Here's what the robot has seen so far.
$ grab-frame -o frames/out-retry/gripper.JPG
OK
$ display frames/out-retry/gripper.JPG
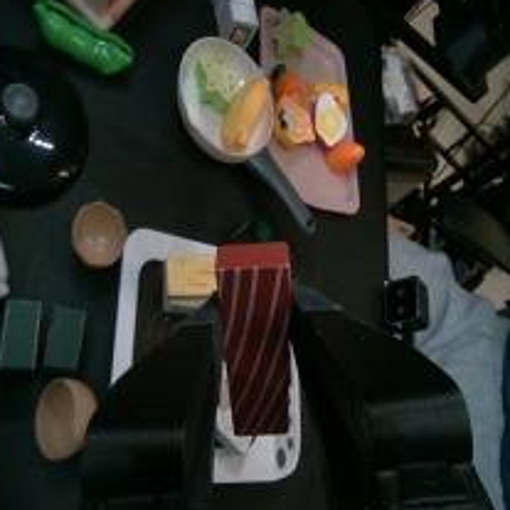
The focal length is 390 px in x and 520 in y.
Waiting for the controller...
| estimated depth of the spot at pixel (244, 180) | 41.8 centimeters |
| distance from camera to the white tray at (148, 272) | 31.9 centimeters |
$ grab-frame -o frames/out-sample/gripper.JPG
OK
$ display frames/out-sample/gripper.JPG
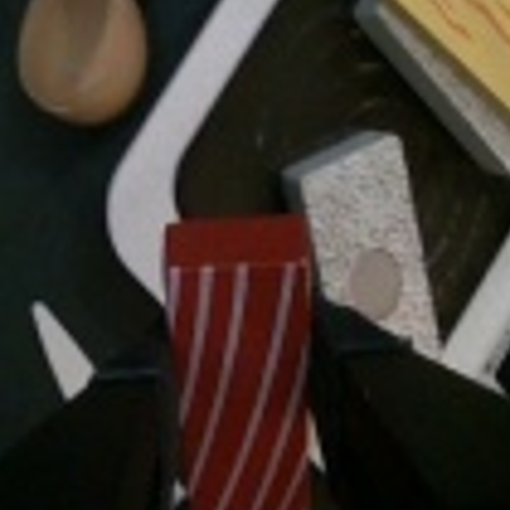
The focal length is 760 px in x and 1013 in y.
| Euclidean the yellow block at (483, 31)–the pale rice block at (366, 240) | 6.3 centimeters |
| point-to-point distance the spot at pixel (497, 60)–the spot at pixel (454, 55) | 1.6 centimeters |
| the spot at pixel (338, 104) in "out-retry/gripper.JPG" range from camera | 51.3 centimeters |
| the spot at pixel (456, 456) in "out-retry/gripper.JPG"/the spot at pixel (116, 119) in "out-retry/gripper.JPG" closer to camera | The spot at pixel (456, 456) in "out-retry/gripper.JPG" |
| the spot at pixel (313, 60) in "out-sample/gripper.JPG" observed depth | 26.4 centimeters |
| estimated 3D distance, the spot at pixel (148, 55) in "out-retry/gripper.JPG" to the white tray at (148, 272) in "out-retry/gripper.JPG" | 18.4 centimeters |
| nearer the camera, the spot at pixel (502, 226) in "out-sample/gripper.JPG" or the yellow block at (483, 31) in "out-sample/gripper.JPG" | The yellow block at (483, 31) in "out-sample/gripper.JPG" |
